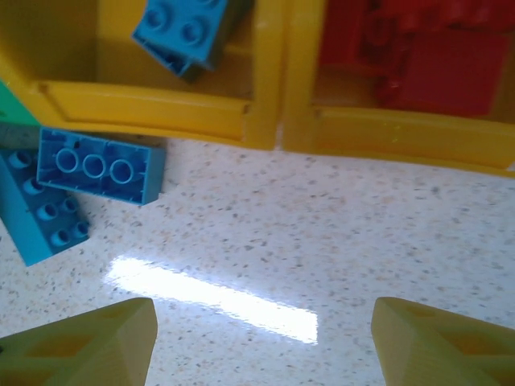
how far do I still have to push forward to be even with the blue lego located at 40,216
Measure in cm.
About 8.0 cm.
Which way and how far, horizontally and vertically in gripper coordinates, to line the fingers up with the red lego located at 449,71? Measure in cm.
7.7 cm right, 6.1 cm up.
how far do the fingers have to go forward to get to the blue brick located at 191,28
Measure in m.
About 0.077 m.
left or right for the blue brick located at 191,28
Left.
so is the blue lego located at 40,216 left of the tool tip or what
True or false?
True.
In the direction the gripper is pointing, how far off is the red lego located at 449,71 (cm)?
About 7.1 cm.
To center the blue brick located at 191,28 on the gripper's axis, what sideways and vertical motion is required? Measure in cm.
2.9 cm left, 7.7 cm up.
